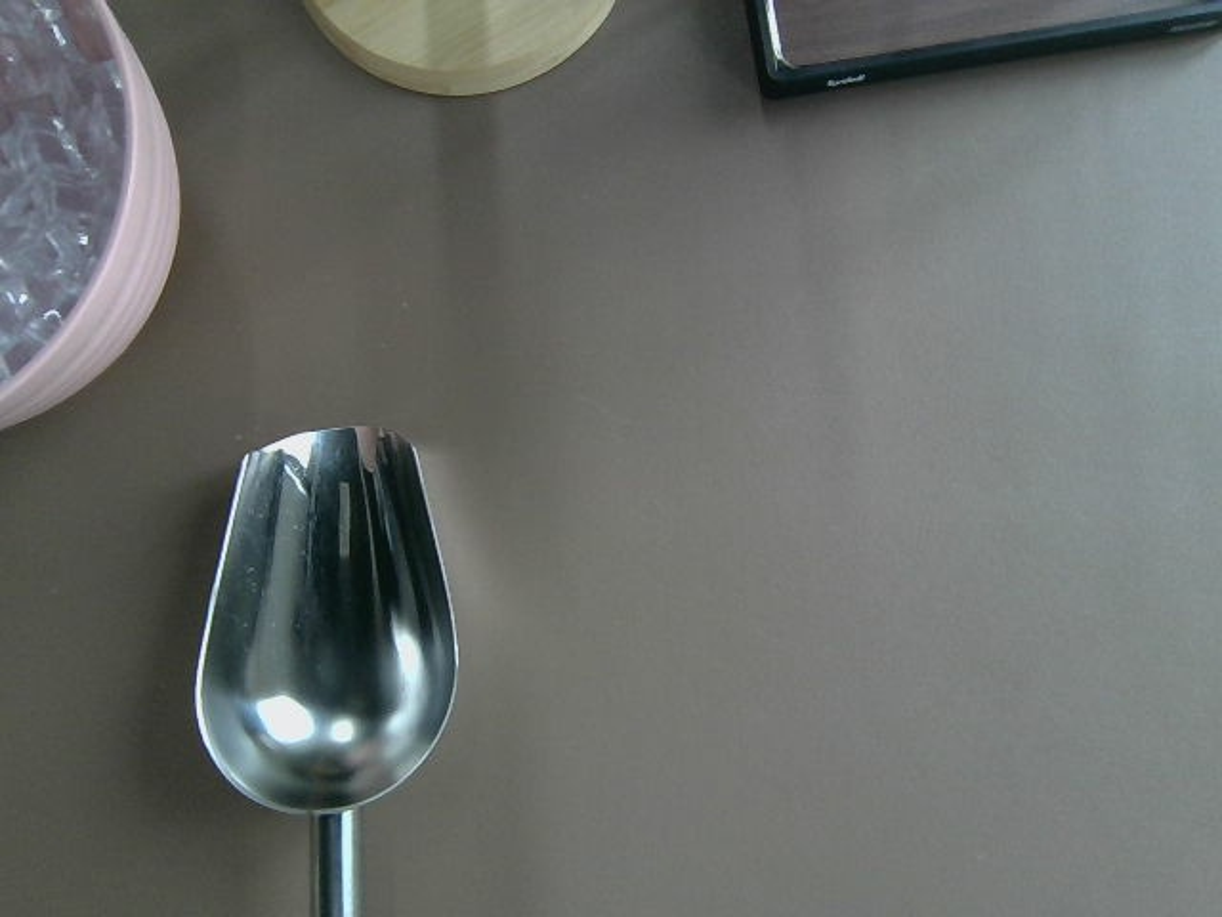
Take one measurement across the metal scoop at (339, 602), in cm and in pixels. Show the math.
Real size: about 14.7 cm
Edges: (301, 811), (372, 428)
Apparent size = sqrt((372 - 301)^2 + (811 - 428)^2) = 390 px
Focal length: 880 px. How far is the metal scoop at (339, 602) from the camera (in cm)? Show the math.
Distance from the camera = focal length * real size / apparent size = 880 * 14.7 / 390 = 33.2 cm
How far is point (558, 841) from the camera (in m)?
0.36
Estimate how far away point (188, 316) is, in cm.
37.5
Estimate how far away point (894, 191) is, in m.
0.37
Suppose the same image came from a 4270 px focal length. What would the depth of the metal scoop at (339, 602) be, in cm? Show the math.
Distance from the camera = focal length * real size / apparent size = 4270 * 14.7 / 390 = 160.9 cm
